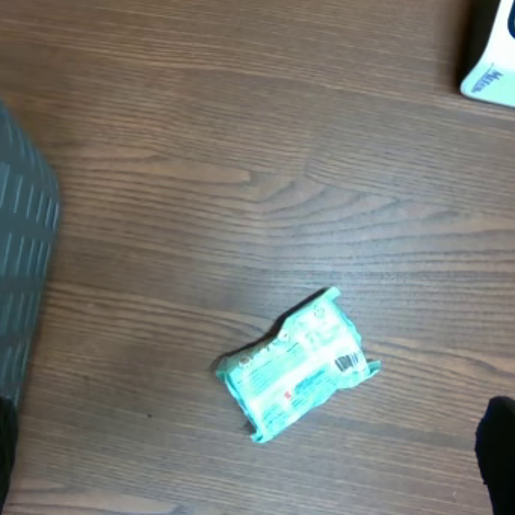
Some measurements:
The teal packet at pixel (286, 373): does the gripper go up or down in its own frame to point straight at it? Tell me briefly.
It's down in the gripper's frame.
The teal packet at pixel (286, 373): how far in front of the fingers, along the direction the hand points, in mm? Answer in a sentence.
The axial distance from the jaws to the teal packet at pixel (286, 373) is 231 mm.
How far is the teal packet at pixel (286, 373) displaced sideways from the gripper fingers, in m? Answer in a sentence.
Measured sideways from the fingers, the position of the teal packet at pixel (286, 373) is 0.034 m right.
